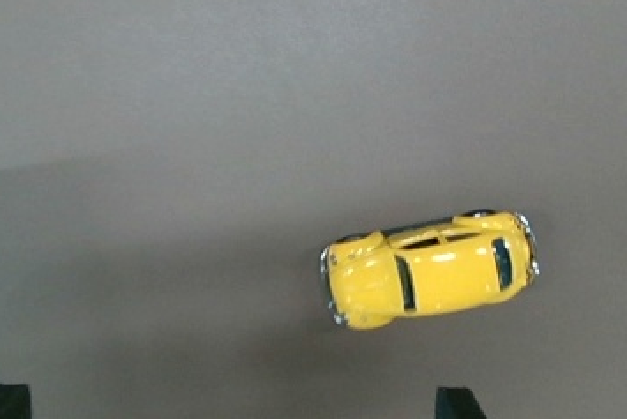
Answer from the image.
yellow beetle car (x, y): (433,269)
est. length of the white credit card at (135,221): Not in frame.
